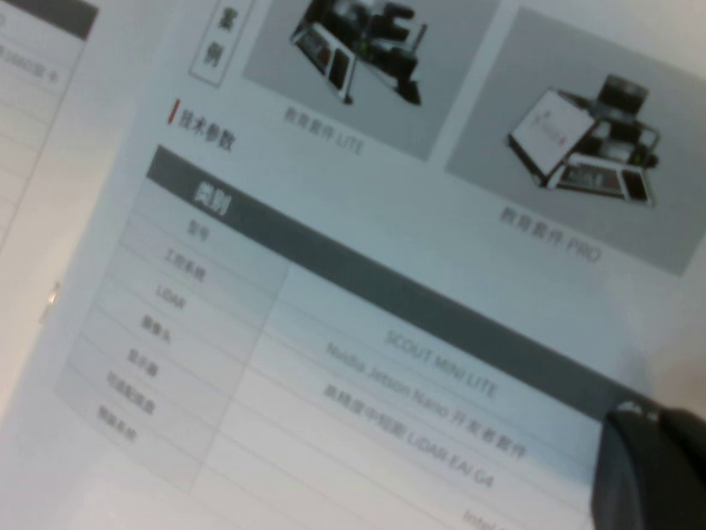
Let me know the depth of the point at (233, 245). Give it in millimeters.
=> About 146mm.
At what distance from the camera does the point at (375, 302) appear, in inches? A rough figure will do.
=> About 5in.
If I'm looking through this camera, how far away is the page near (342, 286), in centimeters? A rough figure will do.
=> About 14cm.
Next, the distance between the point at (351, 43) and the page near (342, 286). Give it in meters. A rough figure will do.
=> About 0.05m.
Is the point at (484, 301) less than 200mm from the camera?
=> Yes.
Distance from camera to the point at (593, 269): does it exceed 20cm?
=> No.
